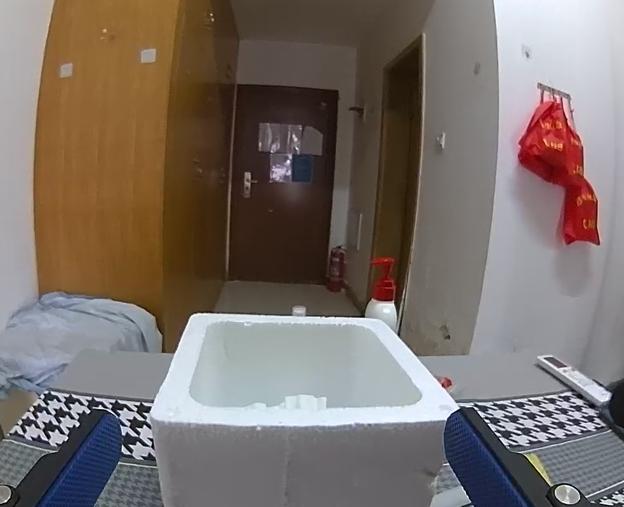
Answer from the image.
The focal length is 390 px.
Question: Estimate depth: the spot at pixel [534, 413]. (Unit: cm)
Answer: 48.4 centimeters

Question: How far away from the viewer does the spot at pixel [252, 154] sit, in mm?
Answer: 3865 millimeters

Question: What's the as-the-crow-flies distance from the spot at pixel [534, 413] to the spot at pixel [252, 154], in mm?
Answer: 3718 millimeters

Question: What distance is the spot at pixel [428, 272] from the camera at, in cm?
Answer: 203.8 centimeters

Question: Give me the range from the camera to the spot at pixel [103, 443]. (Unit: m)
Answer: 0.085 meters

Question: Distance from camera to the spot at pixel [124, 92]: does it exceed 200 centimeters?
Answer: No

